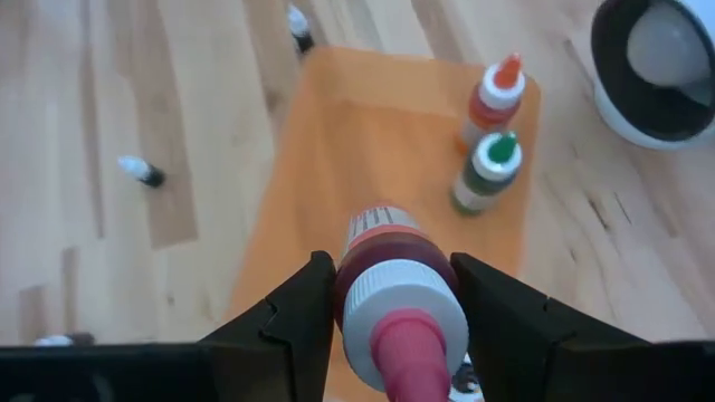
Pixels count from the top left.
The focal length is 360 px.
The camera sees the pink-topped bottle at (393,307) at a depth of 7.8 centimetres.
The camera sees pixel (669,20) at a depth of 22.1 centimetres.
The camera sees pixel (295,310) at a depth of 7.0 centimetres.
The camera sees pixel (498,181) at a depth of 23.7 centimetres.
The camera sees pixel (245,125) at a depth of 36.4 centimetres.
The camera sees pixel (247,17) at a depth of 40.3 centimetres.
